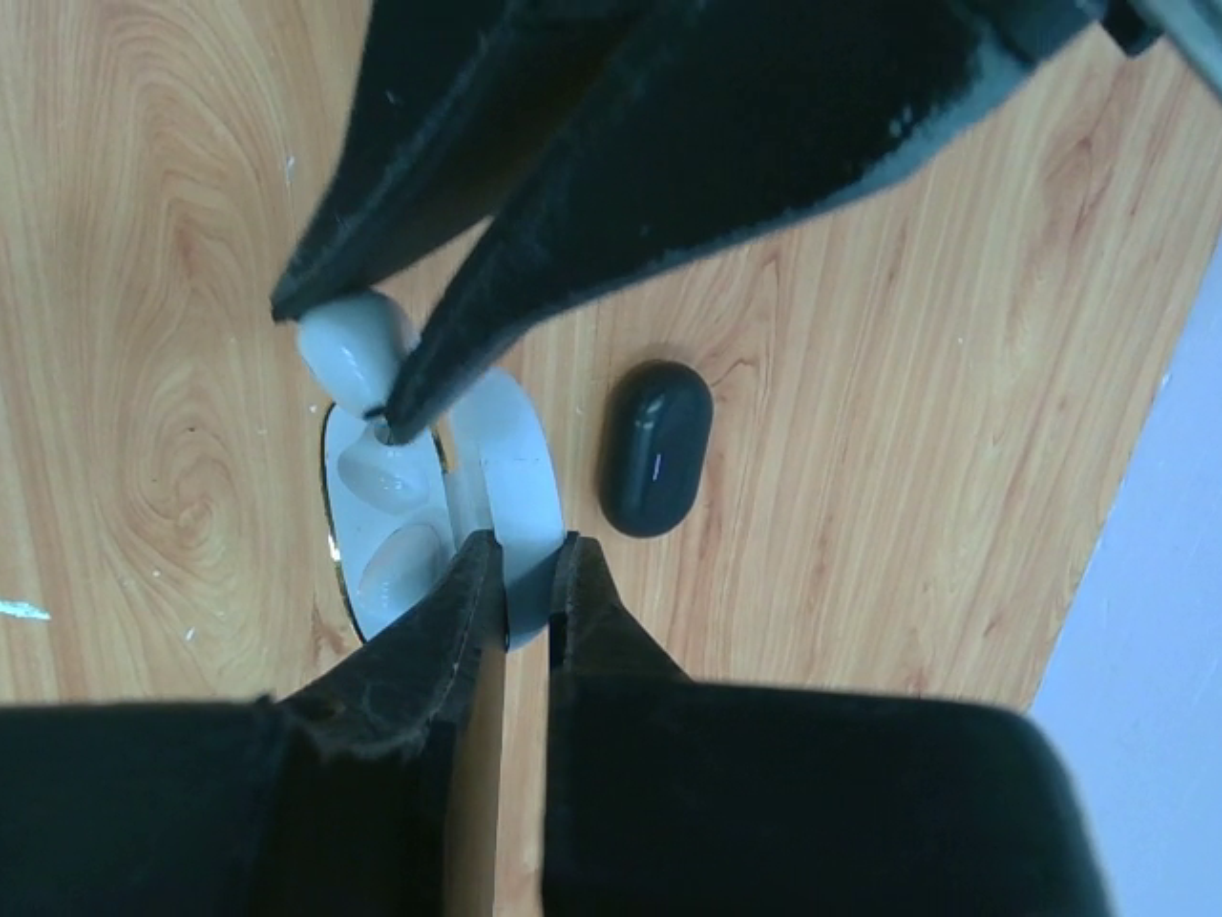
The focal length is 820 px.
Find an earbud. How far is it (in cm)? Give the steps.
Pixel: (356, 333)
Edges: (315, 378), (406, 318)
Span in pixels = √((406 − 315)² + (378 − 318)²) = 109 px
Physical span ≈ 1.5 cm
Depth = focal length × physical span ÷ span in pixels = 820 × 1.5 ÷ 109 = 11.3 cm
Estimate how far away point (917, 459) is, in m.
0.402
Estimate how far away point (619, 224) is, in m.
0.075
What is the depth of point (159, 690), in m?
0.258
